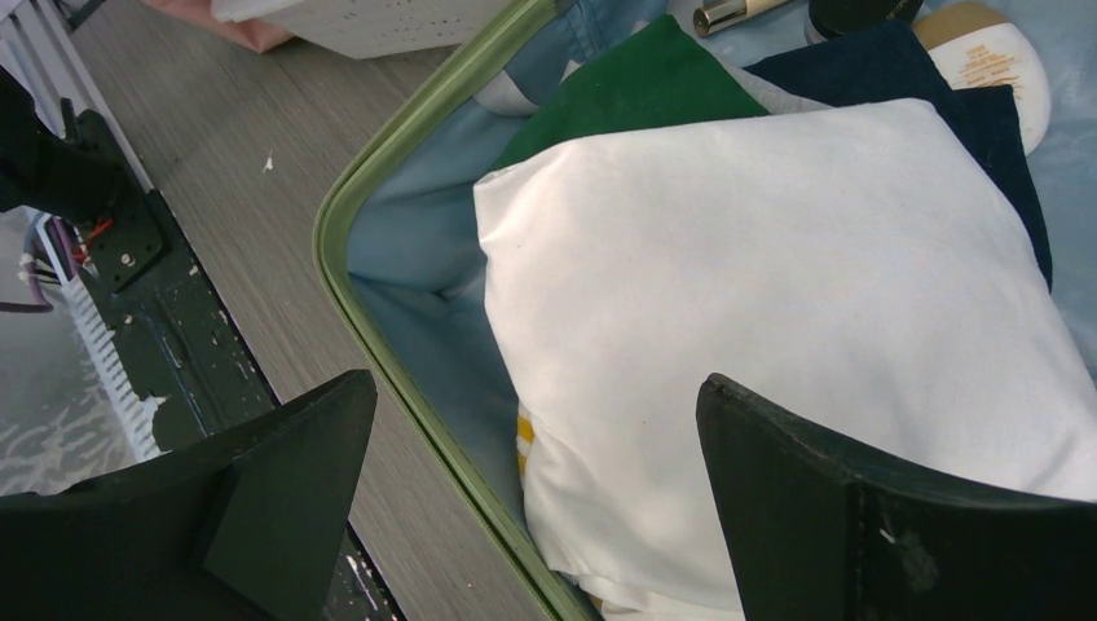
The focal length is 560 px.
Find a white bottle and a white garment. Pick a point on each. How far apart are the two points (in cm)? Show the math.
White bottle: pixel (981, 51), depth ≈ 31.2 cm
White garment: pixel (789, 251), depth ≈ 23.1 cm
Difference across the image ≈ 19.0 cm
Depth difference = 31.2 − 23.1 = 8.1 cm
Distance = √(difference across the image² + depth difference²) = √(19.0² + 8.1²) = 20.7 cm
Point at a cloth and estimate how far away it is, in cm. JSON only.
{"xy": [869, 67], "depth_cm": 29.8}
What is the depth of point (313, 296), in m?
0.44
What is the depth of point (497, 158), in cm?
33.8
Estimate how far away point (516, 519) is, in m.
0.26
